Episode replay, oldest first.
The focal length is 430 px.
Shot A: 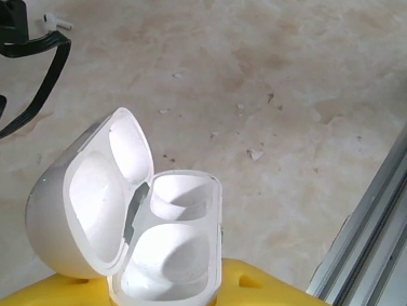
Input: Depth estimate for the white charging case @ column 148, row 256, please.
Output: Roughly 84 mm
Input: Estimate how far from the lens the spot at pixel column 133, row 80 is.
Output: Roughly 426 mm
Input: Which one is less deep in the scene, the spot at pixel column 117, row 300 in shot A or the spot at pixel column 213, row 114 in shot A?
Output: The spot at pixel column 117, row 300 in shot A
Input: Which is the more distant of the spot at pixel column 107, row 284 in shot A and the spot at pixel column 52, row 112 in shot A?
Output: The spot at pixel column 52, row 112 in shot A
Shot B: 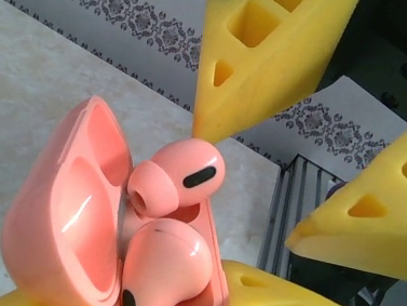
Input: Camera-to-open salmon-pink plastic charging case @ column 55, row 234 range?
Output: Roughly 58 mm
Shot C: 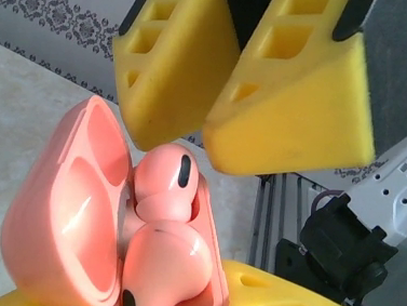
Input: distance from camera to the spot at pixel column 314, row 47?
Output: Roughly 92 mm
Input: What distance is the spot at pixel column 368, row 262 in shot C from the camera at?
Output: Roughly 455 mm
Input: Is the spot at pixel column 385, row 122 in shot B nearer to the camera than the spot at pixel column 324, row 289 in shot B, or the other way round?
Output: The spot at pixel column 324, row 289 in shot B
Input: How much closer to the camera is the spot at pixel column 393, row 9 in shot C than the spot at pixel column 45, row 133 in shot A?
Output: 273 mm
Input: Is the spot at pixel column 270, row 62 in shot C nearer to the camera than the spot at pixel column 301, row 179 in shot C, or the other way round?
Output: The spot at pixel column 270, row 62 in shot C
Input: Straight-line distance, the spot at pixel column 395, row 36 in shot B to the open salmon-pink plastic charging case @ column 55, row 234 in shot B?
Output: Roughly 128 mm
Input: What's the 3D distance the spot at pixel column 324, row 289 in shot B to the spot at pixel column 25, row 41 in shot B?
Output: Roughly 568 mm
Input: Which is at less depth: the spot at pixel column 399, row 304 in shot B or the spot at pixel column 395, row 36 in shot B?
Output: The spot at pixel column 395, row 36 in shot B
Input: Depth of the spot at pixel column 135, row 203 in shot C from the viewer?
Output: Roughly 96 mm
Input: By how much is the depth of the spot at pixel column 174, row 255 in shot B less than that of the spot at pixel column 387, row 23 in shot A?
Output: 513 mm
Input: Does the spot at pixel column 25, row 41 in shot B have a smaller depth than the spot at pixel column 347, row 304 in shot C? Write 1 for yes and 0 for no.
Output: 0
